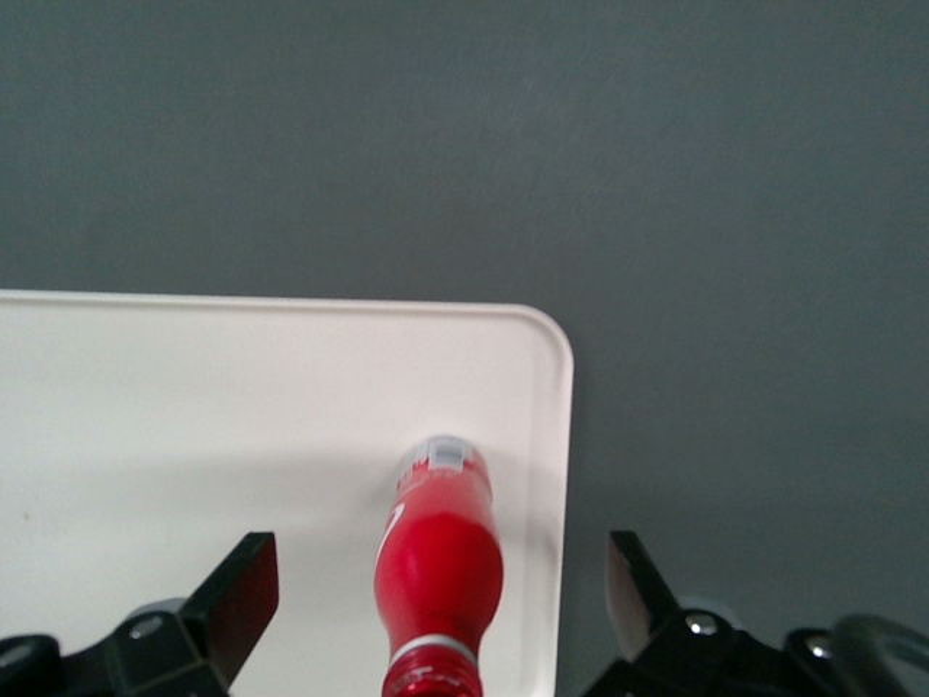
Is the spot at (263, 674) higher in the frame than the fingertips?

no

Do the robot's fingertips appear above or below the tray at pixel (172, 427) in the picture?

below

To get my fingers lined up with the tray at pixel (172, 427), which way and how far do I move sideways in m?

0.151 m to the left

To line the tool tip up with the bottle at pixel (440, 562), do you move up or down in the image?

down

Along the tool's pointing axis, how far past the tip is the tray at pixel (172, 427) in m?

roughly 0.142 m

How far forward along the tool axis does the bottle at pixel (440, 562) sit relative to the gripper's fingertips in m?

roughly 0.021 m

